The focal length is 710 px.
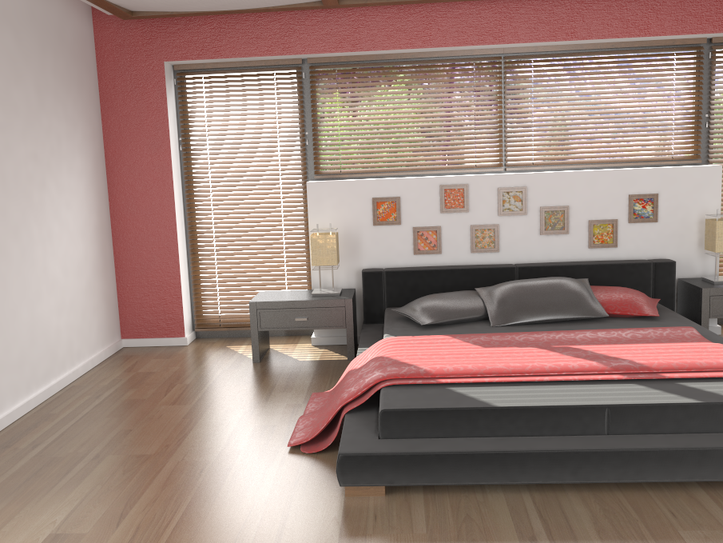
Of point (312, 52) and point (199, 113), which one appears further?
point (199, 113)

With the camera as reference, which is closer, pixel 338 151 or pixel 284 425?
pixel 284 425

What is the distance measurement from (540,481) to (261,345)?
2568mm

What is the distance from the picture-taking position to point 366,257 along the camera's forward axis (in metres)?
5.14

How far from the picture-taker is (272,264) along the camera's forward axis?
548cm

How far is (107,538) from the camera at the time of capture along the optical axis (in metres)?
2.58

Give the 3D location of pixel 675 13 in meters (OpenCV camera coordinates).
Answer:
(2.16, -1.78, 4.89)

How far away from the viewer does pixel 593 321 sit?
14.2 feet

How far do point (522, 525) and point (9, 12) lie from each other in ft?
12.3

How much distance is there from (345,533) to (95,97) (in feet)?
12.6

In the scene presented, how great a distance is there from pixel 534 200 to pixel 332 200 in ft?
4.71

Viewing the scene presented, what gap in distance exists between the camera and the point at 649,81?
5130mm

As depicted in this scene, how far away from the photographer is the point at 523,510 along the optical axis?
8.76 feet

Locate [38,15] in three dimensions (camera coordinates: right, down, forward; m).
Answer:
(-1.97, -1.56, 4.29)

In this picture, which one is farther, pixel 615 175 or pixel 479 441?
pixel 615 175

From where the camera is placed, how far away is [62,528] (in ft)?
8.74

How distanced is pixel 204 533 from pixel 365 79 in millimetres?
3597

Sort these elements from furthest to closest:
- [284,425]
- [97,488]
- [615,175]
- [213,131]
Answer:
[213,131] → [615,175] → [284,425] → [97,488]

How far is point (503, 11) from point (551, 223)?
152cm

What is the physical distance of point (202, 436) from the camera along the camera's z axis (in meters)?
3.53

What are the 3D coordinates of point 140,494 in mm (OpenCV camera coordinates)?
(-913, 919, 2919)

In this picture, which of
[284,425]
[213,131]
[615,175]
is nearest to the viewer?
[284,425]

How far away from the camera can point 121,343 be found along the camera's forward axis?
5.38 meters
